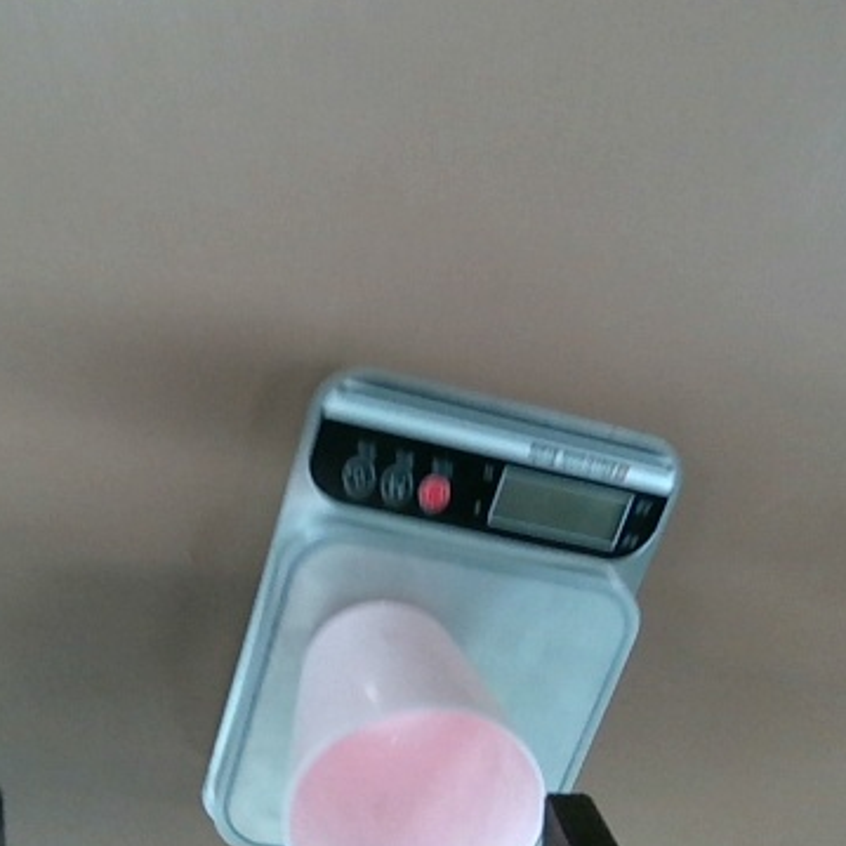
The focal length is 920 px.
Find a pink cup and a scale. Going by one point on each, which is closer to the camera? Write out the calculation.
Pink cup: pixel (366, 844), depth ≈ 25.9 cm
Scale: pixel (507, 517), depth ≈ 34.4 cm
Compare the depths: 25.9 < 34.4
Closer: pink cup
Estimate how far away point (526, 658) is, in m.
0.350
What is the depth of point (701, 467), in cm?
36.8
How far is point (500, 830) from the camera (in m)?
0.259
